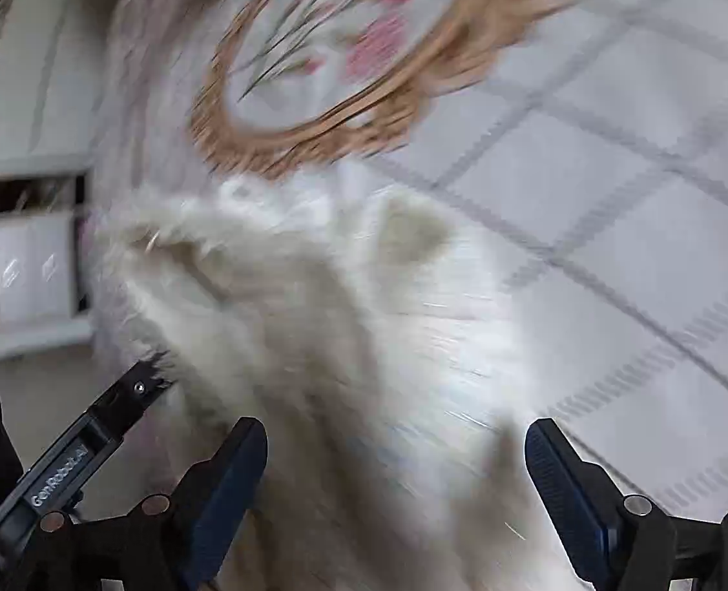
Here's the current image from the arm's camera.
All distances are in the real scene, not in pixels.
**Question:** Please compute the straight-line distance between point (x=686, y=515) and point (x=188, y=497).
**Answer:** 150 millimeters

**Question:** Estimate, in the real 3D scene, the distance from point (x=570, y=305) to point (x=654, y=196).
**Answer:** 45 millimeters

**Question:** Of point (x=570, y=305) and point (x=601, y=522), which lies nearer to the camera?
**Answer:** point (x=601, y=522)

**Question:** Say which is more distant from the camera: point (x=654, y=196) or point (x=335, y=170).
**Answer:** point (x=335, y=170)

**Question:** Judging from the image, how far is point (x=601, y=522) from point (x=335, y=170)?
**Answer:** 173 millimeters

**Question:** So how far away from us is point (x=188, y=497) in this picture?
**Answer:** 69 millimeters

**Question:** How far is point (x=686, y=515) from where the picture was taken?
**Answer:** 85 millimeters

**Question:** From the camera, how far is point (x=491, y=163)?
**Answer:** 128 millimeters

